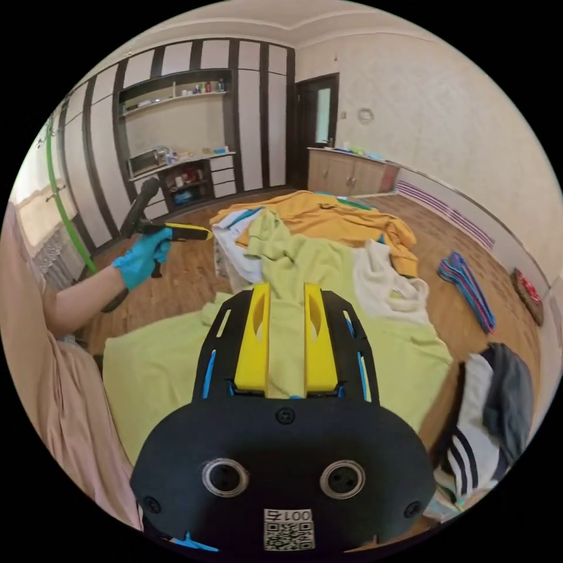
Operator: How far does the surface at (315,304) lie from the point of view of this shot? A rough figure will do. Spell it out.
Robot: Four inches.
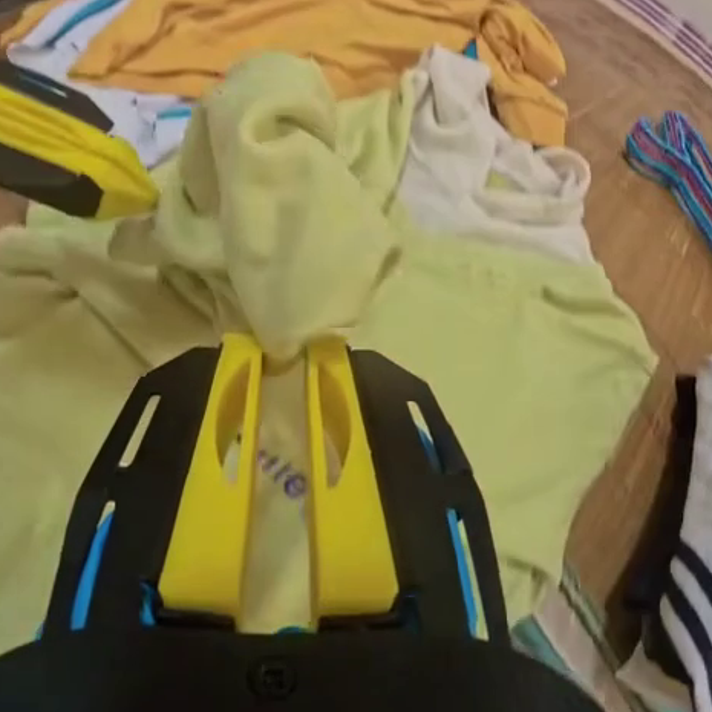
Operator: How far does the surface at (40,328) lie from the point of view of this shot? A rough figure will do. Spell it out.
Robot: Nine inches.
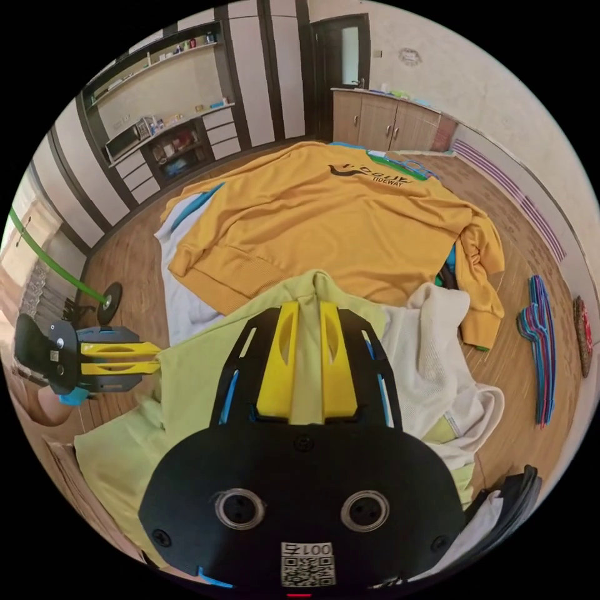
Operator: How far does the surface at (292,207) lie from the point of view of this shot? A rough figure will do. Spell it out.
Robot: Thirteen inches.
